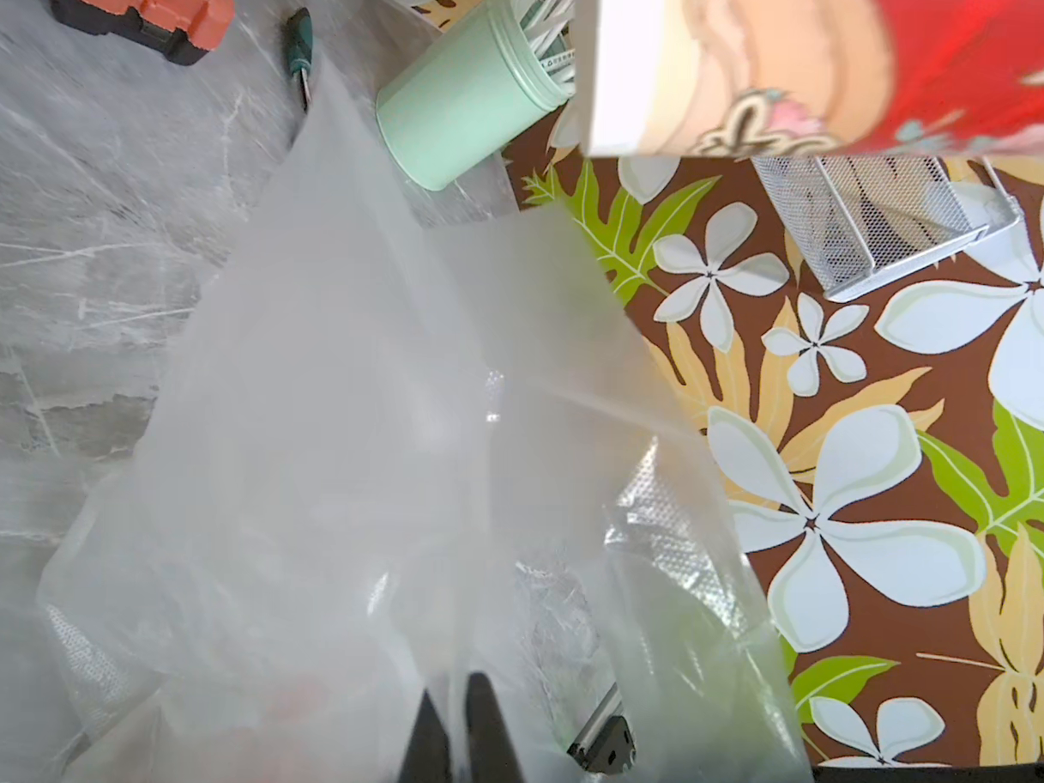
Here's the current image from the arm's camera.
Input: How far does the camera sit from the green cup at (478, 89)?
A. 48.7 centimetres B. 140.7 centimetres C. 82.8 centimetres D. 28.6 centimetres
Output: A. 48.7 centimetres
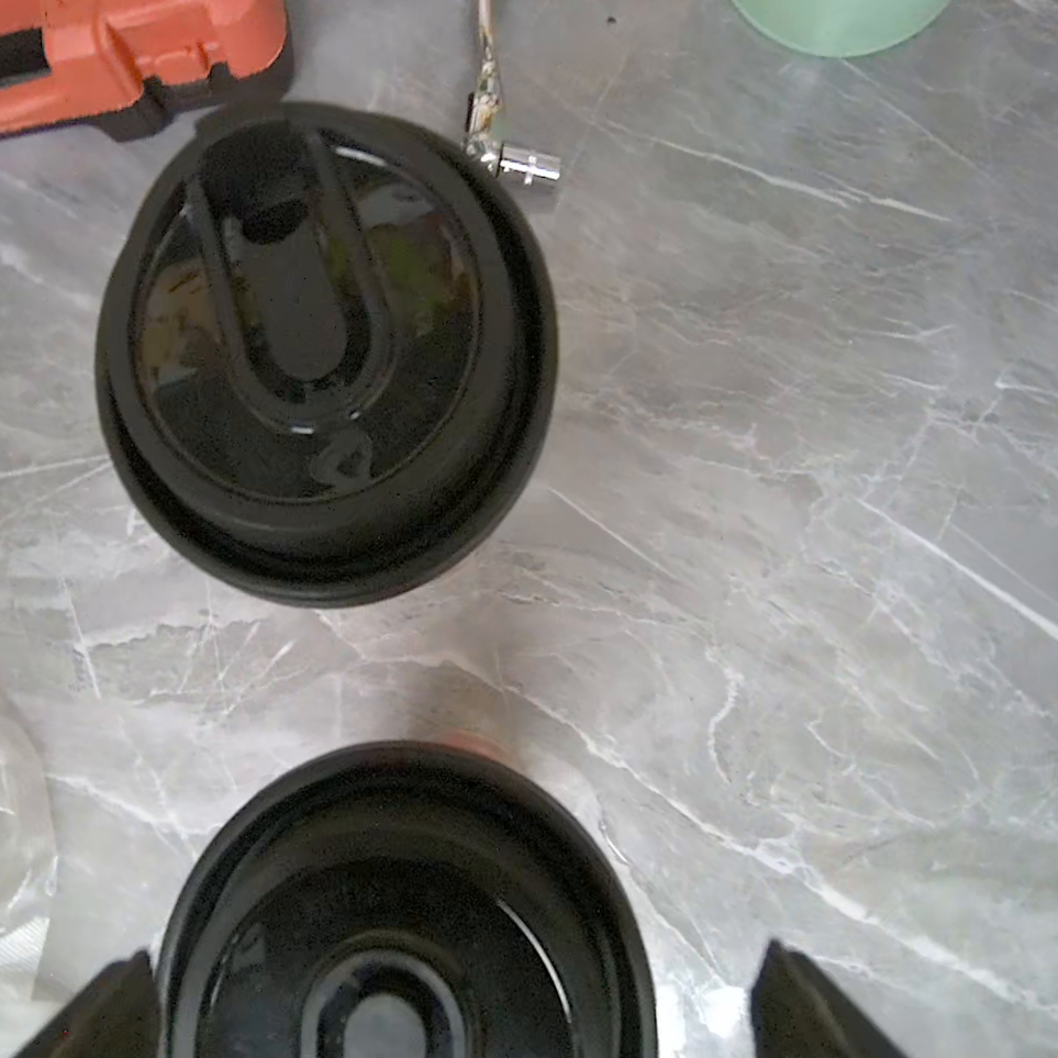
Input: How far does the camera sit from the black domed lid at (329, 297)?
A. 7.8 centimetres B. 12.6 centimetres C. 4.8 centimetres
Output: B. 12.6 centimetres
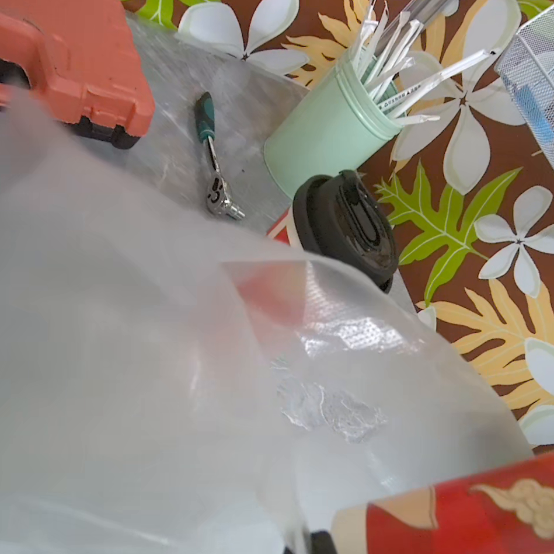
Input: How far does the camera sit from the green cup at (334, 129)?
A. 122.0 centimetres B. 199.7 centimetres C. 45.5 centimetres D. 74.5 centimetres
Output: C. 45.5 centimetres
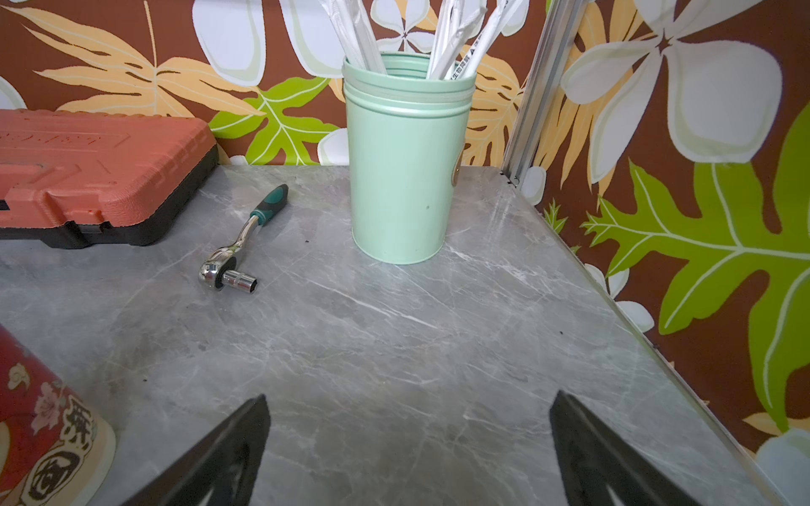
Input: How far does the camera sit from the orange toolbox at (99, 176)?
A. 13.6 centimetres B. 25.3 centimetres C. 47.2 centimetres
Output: B. 25.3 centimetres
